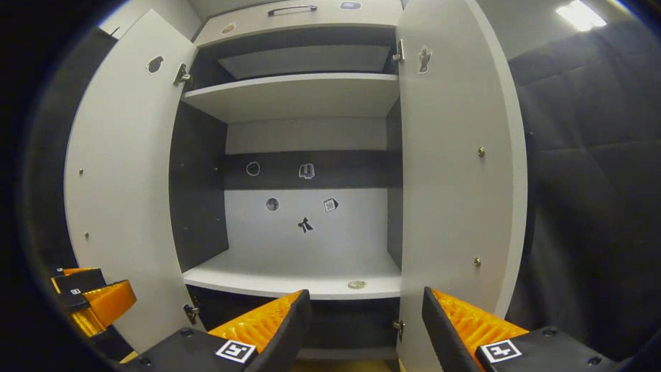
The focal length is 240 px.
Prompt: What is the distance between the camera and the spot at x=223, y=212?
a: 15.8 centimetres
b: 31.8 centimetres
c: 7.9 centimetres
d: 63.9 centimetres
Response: d: 63.9 centimetres

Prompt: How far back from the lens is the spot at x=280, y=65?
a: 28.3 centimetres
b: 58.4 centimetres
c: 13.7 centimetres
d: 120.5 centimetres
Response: b: 58.4 centimetres

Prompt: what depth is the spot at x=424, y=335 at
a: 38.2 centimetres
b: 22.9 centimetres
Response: b: 22.9 centimetres

